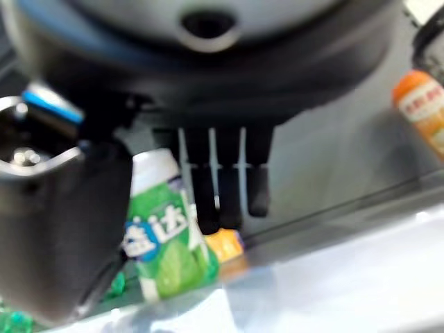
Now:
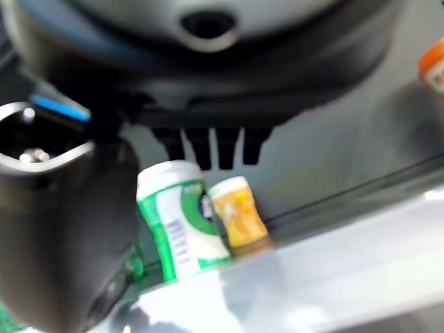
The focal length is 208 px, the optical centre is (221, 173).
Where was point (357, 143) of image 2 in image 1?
[335, 164]
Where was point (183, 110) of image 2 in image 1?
on the gripper
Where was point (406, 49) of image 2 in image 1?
[384, 77]
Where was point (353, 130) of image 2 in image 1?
[331, 152]
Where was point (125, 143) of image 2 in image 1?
on the gripper
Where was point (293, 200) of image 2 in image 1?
[273, 217]
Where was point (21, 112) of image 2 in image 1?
moved
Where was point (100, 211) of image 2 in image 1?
on the gripper
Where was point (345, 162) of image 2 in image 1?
[323, 183]
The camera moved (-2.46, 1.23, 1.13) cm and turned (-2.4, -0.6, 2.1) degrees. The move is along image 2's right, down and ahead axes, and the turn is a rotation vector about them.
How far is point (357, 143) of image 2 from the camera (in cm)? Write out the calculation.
Same point in image 1: (335, 164)
Lens distortion: small
Without the rotation = (335, 164) rotated by (2.4, 0.6, -2.1) degrees = (338, 151)
Parallax in x = 338 - 357 = -19 px
Pixels from centre = 338 - 221 = 117 px
Depth = (focal length × move right - pixels from centre × move ahead) / parallax = (208 × (-2.46) - 117 × 1.13) / (-19) = (-511.68 - 132.21) / (-19) = -643.89 / (-19) = 33.9 cm
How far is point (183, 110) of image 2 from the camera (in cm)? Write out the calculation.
Same point in image 1: it moves with the camera, so can't triangulate
Depth ≈ 6.3 cm
